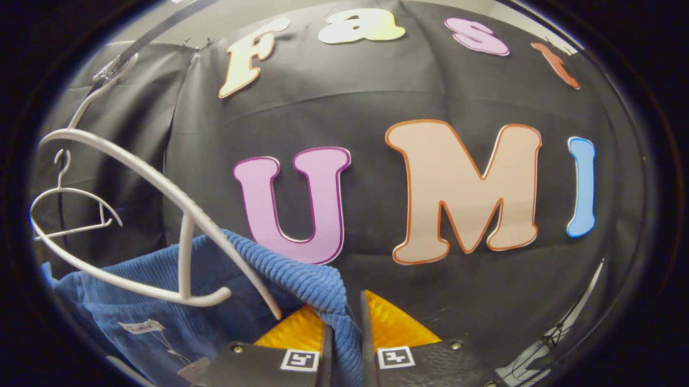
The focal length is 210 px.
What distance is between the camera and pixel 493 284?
0.338 meters

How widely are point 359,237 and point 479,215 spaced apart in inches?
9.70

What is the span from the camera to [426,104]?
0.363 metres

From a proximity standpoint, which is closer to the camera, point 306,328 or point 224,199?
point 306,328

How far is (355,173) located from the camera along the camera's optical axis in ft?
1.330

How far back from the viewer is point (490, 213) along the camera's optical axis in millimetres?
333

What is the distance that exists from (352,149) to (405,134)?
11.1cm

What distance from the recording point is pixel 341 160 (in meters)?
0.410

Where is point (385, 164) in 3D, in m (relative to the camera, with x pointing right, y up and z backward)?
(0.077, 0.063, -0.389)

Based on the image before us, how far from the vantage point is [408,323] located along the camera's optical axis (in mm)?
84

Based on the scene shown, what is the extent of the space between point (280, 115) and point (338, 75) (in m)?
0.174

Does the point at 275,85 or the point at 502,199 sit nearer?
the point at 502,199

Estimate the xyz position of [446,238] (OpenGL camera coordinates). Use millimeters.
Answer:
(202, -98, -364)

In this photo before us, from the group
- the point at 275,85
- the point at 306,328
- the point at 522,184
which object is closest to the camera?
the point at 306,328

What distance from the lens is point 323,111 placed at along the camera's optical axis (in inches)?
16.54

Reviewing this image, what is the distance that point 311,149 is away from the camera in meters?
0.422

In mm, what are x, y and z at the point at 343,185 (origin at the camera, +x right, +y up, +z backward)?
(-2, 18, -412)

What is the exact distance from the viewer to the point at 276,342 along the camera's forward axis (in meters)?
0.067

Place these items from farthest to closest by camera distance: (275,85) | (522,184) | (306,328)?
(275,85) → (522,184) → (306,328)

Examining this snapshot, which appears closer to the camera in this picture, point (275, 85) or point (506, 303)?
point (506, 303)

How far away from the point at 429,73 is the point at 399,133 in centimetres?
20.3

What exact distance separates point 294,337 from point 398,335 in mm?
49

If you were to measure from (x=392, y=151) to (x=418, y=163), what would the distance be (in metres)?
0.058
